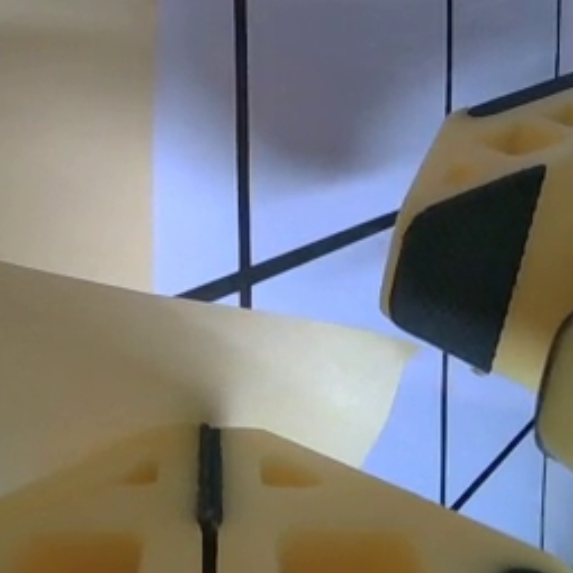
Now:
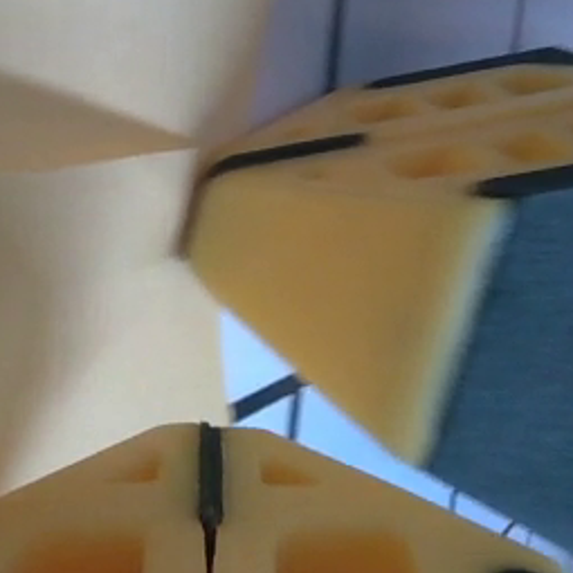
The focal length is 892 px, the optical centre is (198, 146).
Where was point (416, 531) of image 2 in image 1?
on the gripper
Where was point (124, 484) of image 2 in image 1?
on the gripper
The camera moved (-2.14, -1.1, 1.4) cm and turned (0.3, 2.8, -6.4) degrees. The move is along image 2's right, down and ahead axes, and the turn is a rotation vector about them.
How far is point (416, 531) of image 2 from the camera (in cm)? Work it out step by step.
Same point in image 1: it moves with the camera, so can't triangulate
Depth ≈ 7.0 cm
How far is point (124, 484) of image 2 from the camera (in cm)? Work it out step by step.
Same point in image 1: it moves with the camera, so can't triangulate
Depth ≈ 7.8 cm
